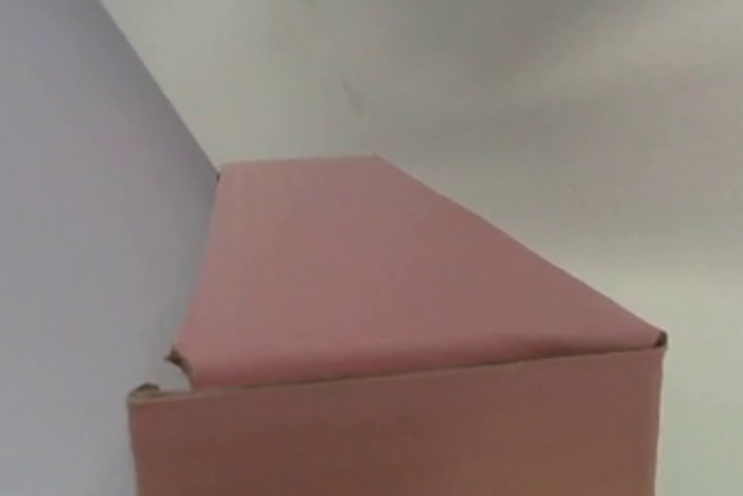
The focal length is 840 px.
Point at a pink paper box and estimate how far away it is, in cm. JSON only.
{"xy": [396, 488], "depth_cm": 6.4}
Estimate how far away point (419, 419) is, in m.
0.06
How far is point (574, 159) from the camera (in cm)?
27.4
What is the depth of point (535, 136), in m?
0.28
